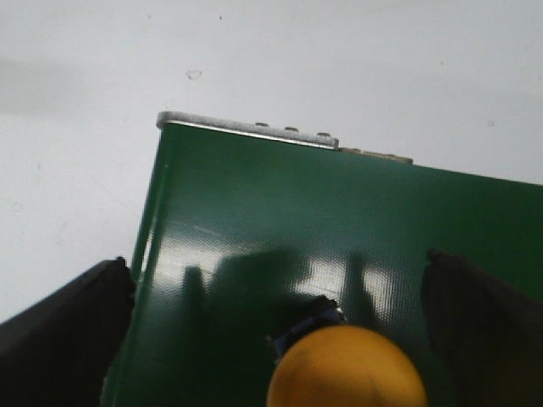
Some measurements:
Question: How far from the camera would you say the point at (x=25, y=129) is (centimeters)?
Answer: 26.3

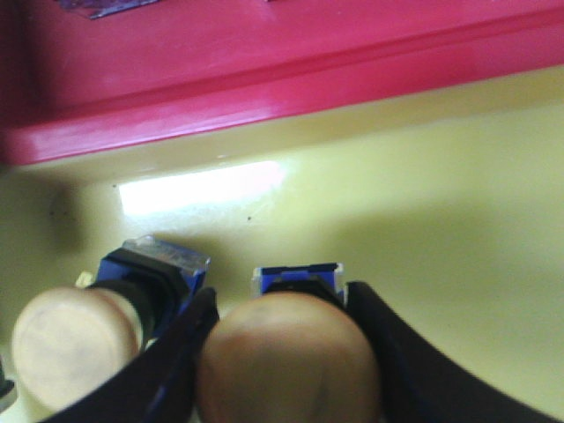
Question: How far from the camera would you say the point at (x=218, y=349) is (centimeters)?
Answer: 8.3

